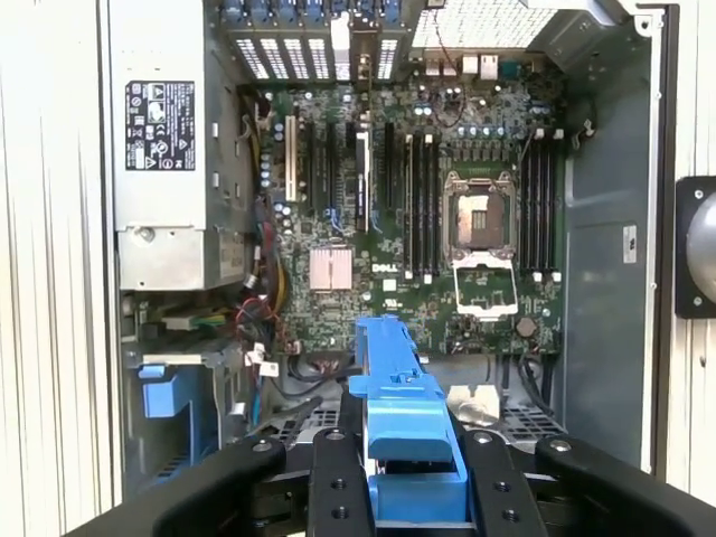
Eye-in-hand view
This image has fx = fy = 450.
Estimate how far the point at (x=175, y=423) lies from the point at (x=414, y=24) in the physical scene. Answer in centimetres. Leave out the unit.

40

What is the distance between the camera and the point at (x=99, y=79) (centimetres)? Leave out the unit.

31

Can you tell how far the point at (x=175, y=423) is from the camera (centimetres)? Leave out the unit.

40

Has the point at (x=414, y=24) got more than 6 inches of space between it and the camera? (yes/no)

Yes

